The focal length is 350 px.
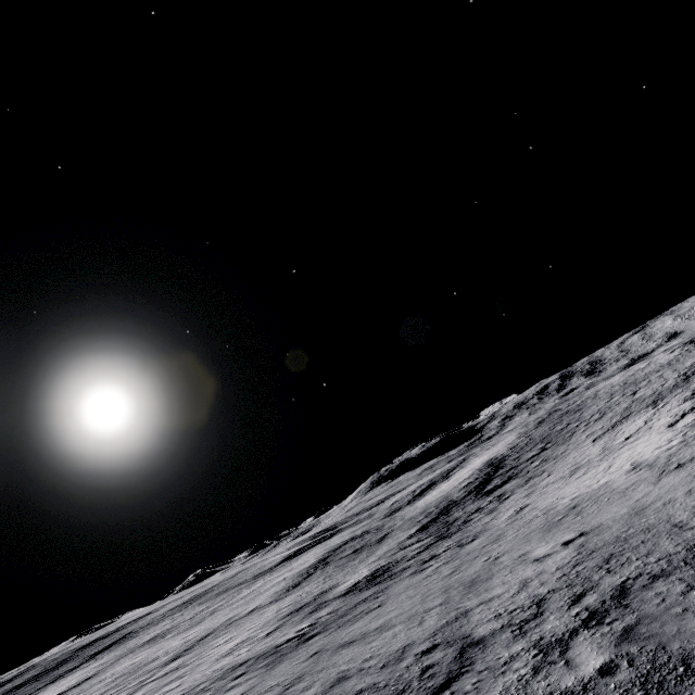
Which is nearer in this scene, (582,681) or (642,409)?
(582,681)

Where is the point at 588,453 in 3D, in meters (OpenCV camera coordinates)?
(16.64, 7.33, 24.05)

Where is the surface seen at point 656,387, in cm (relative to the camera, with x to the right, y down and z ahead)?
(2694, 346, 3030)

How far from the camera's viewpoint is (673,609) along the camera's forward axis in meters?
6.97

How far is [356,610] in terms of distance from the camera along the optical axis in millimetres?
15641

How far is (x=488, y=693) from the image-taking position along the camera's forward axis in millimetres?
7121

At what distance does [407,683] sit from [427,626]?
2.81 m

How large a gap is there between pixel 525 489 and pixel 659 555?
16013mm

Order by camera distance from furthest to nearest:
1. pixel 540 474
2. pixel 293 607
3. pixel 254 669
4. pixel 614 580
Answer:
pixel 540 474
pixel 293 607
pixel 254 669
pixel 614 580

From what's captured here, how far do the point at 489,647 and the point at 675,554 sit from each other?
5211 mm

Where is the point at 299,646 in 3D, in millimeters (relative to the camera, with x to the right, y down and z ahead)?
(-2009, 12437, 14445)

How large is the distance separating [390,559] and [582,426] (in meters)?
21.8

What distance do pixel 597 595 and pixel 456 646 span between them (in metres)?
3.82

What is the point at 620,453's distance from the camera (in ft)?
66.5

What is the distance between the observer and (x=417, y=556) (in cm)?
2067

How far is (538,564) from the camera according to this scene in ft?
38.8

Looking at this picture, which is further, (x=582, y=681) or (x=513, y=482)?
(x=513, y=482)

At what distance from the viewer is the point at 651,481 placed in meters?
14.0

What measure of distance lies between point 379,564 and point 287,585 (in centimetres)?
1221

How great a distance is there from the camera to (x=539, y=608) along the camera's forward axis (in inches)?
363

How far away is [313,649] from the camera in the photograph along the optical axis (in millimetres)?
13438

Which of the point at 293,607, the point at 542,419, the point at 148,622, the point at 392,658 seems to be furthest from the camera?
the point at 148,622

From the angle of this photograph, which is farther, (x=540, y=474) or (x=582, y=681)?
(x=540, y=474)
